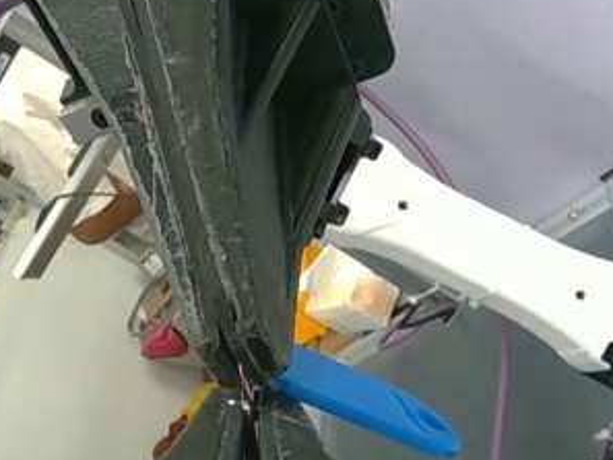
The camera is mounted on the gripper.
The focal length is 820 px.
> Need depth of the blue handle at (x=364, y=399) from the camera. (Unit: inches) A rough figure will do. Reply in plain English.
The blue handle at (x=364, y=399) lies at roughly 6 in from the camera.
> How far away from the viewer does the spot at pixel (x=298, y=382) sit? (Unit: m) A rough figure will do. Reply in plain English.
The spot at pixel (x=298, y=382) sits 0.13 m from the camera.
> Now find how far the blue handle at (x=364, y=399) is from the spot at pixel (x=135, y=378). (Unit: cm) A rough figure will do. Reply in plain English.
The straight-line distance between the spot at pixel (x=135, y=378) and the blue handle at (x=364, y=399) is 276 cm.
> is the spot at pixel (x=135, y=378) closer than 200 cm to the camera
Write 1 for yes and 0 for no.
0
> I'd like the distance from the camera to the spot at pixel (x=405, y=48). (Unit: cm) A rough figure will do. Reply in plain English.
The spot at pixel (x=405, y=48) appears at a camera distance of 72 cm.
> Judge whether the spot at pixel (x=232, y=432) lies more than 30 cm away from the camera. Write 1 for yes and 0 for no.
0
